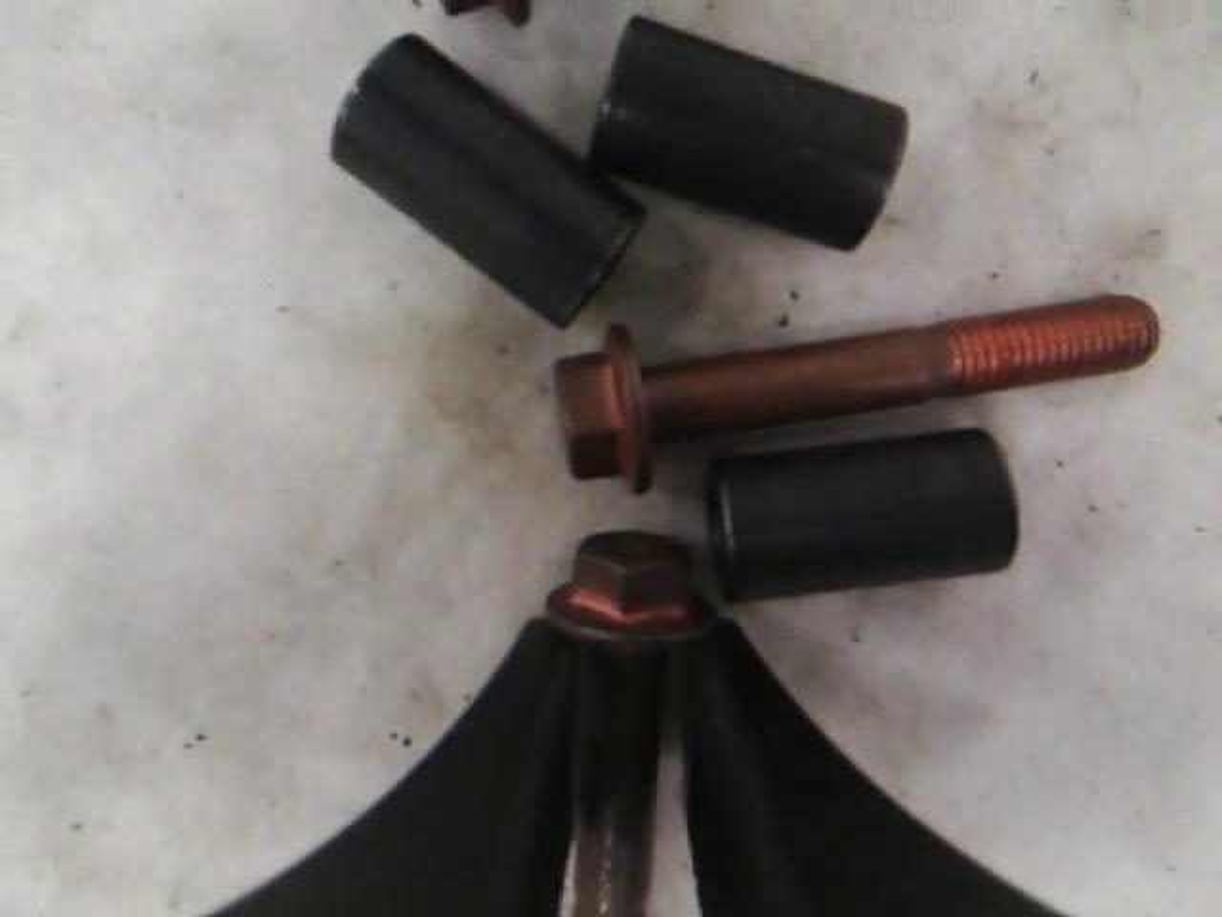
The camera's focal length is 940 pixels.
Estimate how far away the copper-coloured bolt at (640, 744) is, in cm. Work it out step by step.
Physical size: about 4.3 cm
Opposite edges: (624, 531), (651, 880)
Size in the image = sqrt((651 - 624)^2 + (880 - 531)^2) = 350 px
Depth = focal length * physical size / size in the image = 940 * 4.3 / 350 = 11.5 cm
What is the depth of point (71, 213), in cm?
11.7
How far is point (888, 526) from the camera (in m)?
0.108
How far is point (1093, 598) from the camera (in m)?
0.125
